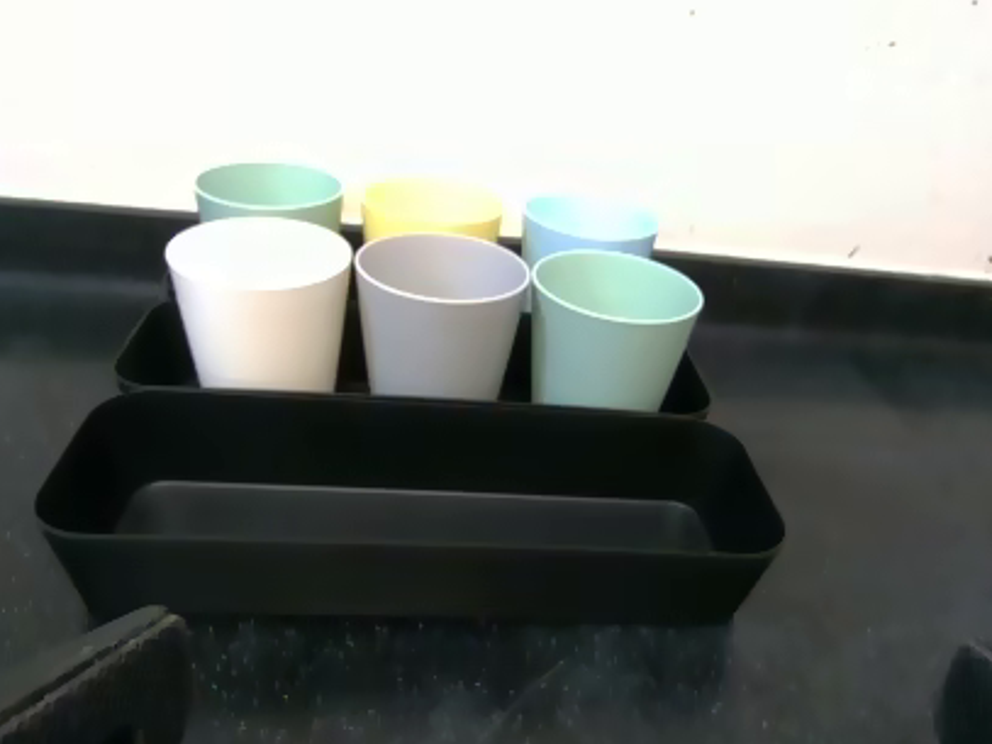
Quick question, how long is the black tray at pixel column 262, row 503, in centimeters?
26.0

